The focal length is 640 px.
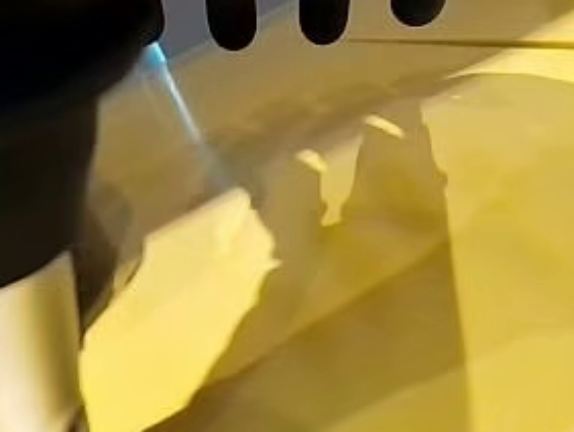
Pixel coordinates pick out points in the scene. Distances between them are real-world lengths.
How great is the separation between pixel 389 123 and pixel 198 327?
0.072 metres

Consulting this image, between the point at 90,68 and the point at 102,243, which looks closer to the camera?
the point at 90,68

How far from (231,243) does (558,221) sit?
0.222ft

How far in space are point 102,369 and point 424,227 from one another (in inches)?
2.54

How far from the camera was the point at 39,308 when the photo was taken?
2.71 inches

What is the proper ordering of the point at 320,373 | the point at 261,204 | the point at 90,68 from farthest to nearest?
the point at 261,204
the point at 320,373
the point at 90,68

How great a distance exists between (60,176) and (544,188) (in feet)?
0.270

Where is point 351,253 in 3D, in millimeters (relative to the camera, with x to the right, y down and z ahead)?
(12, 7, 119)

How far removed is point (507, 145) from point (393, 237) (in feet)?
0.105

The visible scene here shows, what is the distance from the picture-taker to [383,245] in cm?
11.7

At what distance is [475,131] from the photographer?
0.448ft

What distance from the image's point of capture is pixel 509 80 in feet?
0.494

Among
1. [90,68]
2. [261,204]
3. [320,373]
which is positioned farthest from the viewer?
[261,204]

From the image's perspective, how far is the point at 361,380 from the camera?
9.3 cm

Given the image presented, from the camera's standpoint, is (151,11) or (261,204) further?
(261,204)

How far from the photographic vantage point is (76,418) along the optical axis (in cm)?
8.2

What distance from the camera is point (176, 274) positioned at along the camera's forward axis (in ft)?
0.461

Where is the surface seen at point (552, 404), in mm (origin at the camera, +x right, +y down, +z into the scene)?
(31, 21, 78)

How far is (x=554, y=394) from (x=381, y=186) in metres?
0.063

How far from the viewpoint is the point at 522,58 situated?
15.9 centimetres

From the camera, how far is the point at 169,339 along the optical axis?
121 mm

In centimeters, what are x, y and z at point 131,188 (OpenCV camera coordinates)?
(-4.8, -0.9, 19.7)
